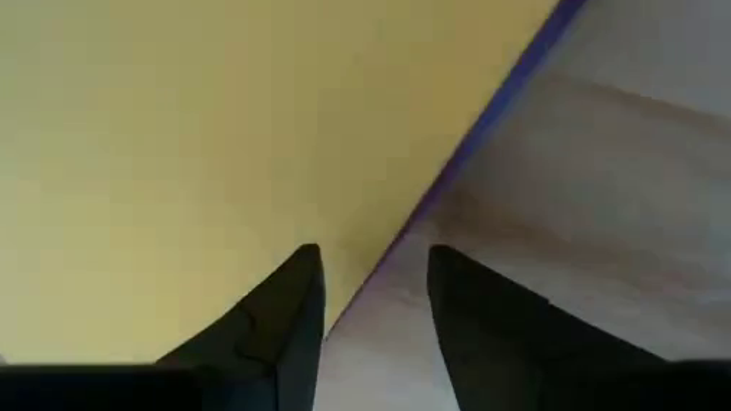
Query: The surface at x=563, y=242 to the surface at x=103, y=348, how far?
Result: Taking depth into account, the surface at x=563, y=242 and the surface at x=103, y=348 are 196 millimetres apart.
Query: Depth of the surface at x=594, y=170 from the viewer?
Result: The camera sees the surface at x=594, y=170 at a depth of 94 millimetres.
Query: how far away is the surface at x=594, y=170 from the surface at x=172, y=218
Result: The vector from the surface at x=172, y=218 to the surface at x=594, y=170 has a length of 122 millimetres.
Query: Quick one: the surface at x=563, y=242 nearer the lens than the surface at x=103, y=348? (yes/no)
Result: yes
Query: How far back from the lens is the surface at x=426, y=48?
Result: The surface at x=426, y=48 has a depth from the camera of 96 millimetres.
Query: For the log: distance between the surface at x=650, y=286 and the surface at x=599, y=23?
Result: The estimated distance from the surface at x=599, y=23 to the surface at x=650, y=286 is 53 millimetres.
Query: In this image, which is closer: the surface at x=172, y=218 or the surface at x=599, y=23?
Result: When the surface at x=172, y=218 and the surface at x=599, y=23 are compared by distance to the camera, the closer is the surface at x=599, y=23.
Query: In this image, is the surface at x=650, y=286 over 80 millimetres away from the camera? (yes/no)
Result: yes
